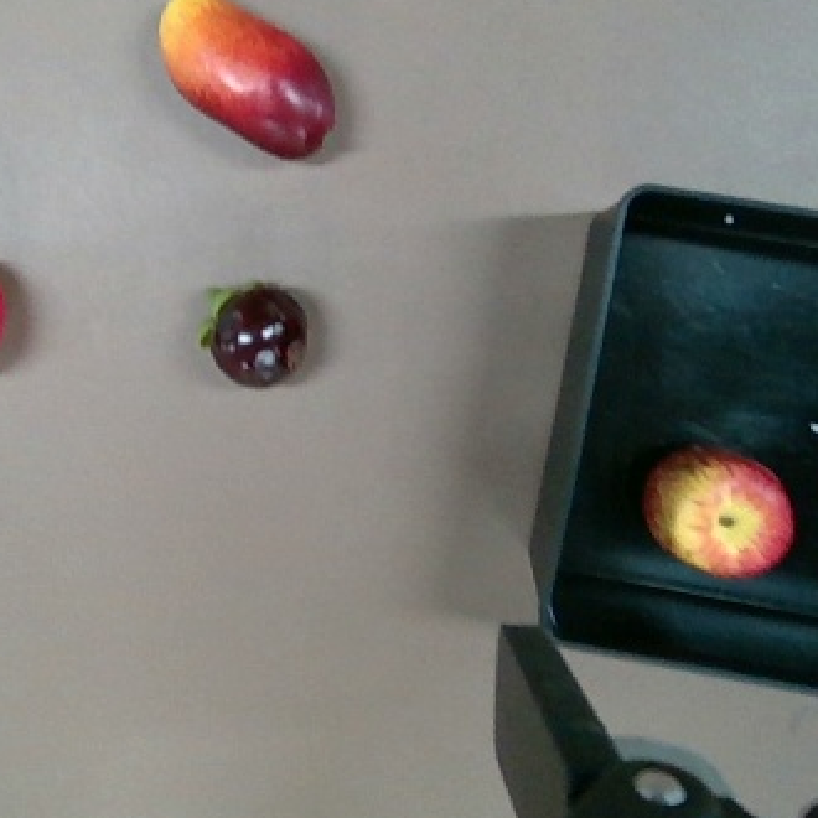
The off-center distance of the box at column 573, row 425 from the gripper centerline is 167 millimetres right.
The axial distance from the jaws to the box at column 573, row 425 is 336 millimetres.
